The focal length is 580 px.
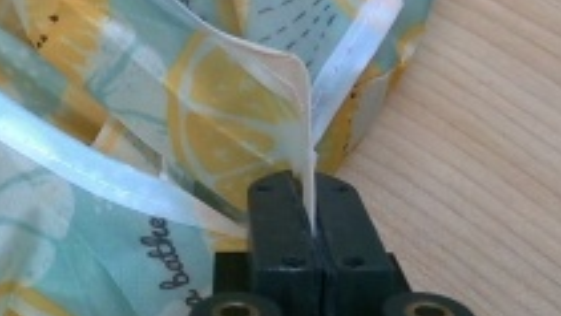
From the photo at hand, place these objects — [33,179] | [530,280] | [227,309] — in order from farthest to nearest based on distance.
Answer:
1. [530,280]
2. [33,179]
3. [227,309]

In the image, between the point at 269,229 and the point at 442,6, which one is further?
the point at 442,6

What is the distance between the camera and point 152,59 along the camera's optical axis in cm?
11.7

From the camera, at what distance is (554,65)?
6.38 inches

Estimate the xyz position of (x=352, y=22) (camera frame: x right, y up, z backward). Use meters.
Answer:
(0.014, 0.026, -0.114)

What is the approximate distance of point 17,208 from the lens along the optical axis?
0.321 feet

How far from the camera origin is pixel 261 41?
0.373 ft

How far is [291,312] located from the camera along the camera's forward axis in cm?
7.7

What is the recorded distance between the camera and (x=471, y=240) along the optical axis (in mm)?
135

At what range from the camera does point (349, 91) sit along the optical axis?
114 mm

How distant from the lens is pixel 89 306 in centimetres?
9.4

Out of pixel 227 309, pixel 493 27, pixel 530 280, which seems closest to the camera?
pixel 227 309

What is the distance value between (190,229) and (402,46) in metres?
0.073

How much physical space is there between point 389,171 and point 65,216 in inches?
2.99

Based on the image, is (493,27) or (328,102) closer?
(328,102)

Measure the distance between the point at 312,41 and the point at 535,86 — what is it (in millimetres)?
76

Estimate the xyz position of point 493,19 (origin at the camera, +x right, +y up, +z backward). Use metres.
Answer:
(0.059, 0.038, -0.166)

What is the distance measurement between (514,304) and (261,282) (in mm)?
78

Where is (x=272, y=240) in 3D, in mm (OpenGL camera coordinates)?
(-1, -12, -83)

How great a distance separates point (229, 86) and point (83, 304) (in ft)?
0.157

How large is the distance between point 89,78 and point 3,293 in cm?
4.7

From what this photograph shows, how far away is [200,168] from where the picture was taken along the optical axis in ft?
0.365

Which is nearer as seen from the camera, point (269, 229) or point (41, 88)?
point (269, 229)
